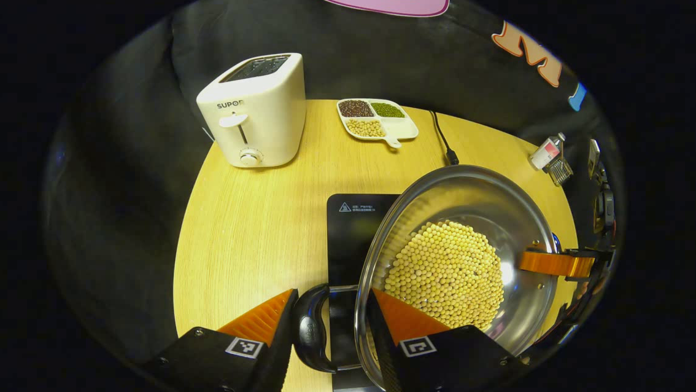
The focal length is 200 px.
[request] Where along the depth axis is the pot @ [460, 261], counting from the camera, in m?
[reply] Depth: 0.189 m.
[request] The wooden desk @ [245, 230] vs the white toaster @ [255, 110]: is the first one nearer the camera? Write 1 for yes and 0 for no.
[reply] 0
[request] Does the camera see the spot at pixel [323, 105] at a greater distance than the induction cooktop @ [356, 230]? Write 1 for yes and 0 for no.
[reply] 1
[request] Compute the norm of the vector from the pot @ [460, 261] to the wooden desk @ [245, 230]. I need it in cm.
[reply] 27.0 cm or so.
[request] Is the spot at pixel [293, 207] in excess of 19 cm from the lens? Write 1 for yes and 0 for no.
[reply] 1
